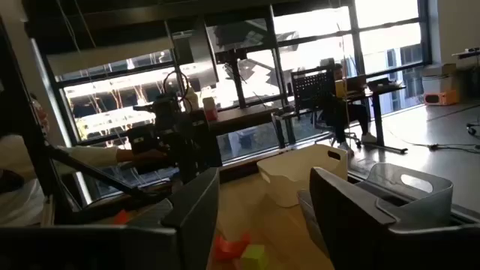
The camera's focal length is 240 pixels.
Determine the axial distance between the fingertips and the light green block.
A: 18 centimetres B: 38 centimetres
A
how about the light green block, up or down from the tool axis in the gripper cam?
A: down B: up
A
